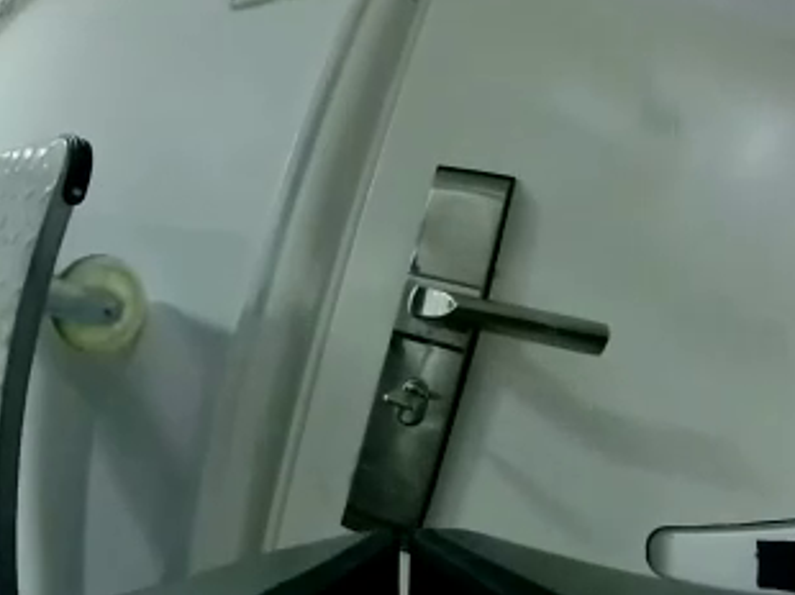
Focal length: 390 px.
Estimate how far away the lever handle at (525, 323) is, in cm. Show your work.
True span ≈ 13.3 cm
Edges: (409, 300), (610, 341)
Apparent span = √((610 - 409)² + (341 - 300)²) = 205 px
Distance from the camera = focal length × true span / apparent span = 390 × 13.3 / 205 = 25.3 cm
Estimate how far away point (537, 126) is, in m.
0.301
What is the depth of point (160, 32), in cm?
54.4
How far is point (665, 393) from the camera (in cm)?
25.8
